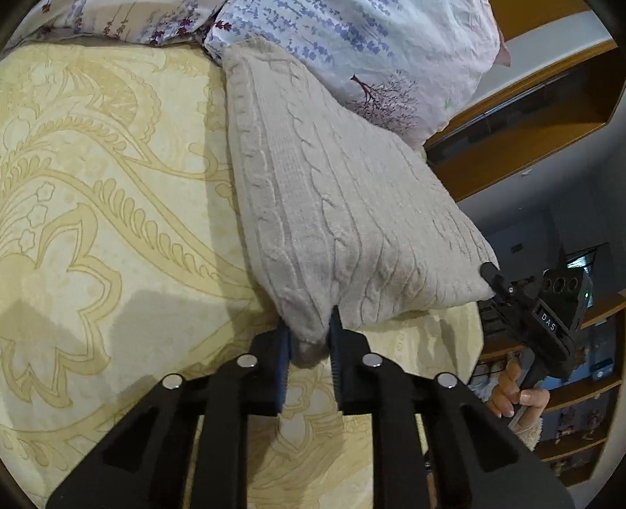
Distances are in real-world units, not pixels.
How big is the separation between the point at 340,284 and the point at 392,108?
0.879 ft

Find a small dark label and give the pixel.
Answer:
(548, 316)

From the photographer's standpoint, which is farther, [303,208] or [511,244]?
[511,244]

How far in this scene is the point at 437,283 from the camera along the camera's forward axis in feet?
0.51

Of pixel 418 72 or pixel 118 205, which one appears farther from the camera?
pixel 418 72

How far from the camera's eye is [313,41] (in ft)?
0.56

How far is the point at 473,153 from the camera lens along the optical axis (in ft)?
4.24

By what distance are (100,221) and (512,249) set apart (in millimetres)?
5068

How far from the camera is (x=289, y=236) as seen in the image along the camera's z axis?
103 millimetres

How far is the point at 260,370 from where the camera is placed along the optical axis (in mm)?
73

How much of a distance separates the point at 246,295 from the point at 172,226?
2.03 inches

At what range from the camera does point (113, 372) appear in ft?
0.22

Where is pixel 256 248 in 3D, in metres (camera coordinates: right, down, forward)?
(-0.025, -0.003, 0.108)

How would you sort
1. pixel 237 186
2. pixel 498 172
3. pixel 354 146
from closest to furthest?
pixel 237 186, pixel 354 146, pixel 498 172

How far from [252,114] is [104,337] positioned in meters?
0.13

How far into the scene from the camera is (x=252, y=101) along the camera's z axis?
0.12m

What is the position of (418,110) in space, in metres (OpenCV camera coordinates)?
(0.146, -0.199, 0.278)

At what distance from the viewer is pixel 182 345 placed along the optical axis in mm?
92
